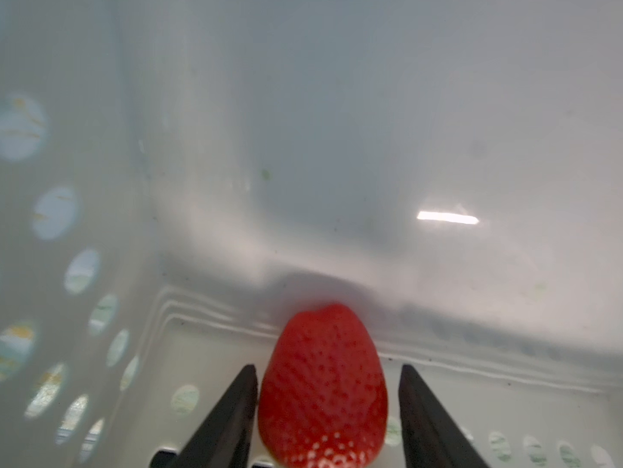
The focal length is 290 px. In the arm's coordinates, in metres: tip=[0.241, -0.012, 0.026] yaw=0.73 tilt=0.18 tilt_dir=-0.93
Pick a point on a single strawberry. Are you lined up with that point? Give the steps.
Single strawberry: at (324, 389)
Spot straight below the gripper: (321, 381)
Gap right in the image ≈ 0.001 m
Gap up in the image ≈ 0.012 m, ignoring height (the point only appears below the landing spot because of the viewpoint)
Image right, in the arm's axes = (cos(yaw), sin(yaw)) = (cos(0.73), sin(0.73)) = (0.745, 0.667)
Image up, in the arm's axes = (-sin(yaw), cos(yaw)) = (-0.667, 0.745)
Move = gap right × image right + gap up × image up = 0.001 × (0.745, 0.667) + 0.012 × (-0.667, 0.745) = (-0.007, 0.010) m
Target = tip + move = (0.241, -0.012) + (-0.007, 0.010) = (0.234, -0.002) m
Distance to move = √((-0.007)² + 0.010²) = 0.012 m
Lined up (within 0.02 m)? 0.012 < 0.02, so yes
